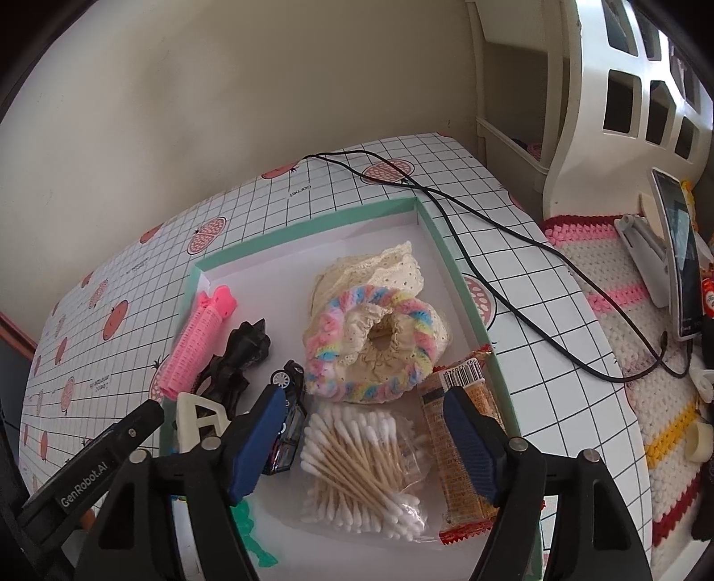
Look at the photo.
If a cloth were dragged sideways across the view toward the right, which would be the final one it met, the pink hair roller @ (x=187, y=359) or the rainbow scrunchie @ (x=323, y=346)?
The rainbow scrunchie.
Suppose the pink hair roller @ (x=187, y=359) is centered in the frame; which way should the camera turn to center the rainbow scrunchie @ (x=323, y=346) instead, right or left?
Right.
